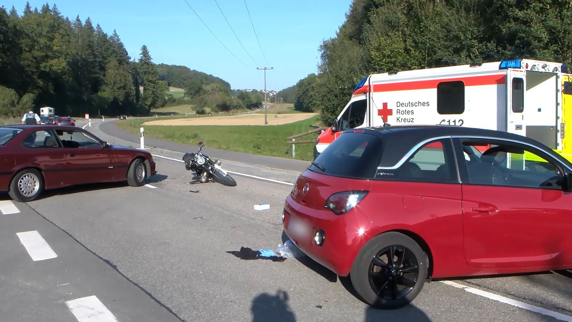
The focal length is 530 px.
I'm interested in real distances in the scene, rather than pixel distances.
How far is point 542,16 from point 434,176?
19.1 m

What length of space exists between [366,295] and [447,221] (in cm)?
102

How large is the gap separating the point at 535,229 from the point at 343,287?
1966mm

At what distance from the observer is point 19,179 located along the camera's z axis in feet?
32.9

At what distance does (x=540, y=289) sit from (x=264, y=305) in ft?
9.32

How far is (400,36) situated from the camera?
32825 mm

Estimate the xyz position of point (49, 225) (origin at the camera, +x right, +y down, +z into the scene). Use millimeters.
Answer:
(-3722, 1016, 8198)

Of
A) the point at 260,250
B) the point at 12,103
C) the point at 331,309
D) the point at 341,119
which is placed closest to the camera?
the point at 331,309

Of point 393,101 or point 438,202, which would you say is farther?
point 393,101

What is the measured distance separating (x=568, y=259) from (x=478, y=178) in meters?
1.29

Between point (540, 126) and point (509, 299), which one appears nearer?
point (509, 299)

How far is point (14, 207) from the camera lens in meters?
9.65

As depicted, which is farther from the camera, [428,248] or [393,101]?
[393,101]

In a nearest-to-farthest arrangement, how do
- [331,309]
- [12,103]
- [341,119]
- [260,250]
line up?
[331,309]
[260,250]
[341,119]
[12,103]

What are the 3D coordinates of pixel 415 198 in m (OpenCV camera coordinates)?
(1.19, 0.35, 4.87)

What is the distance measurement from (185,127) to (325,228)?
197 ft

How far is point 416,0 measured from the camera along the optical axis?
3343cm

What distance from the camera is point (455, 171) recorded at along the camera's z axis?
202 inches

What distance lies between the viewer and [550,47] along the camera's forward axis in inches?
818

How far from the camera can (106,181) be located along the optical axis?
11.7m

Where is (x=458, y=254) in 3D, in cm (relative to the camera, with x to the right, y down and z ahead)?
(162, 88, 499)

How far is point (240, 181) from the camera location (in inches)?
541

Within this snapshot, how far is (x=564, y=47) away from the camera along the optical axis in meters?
20.6
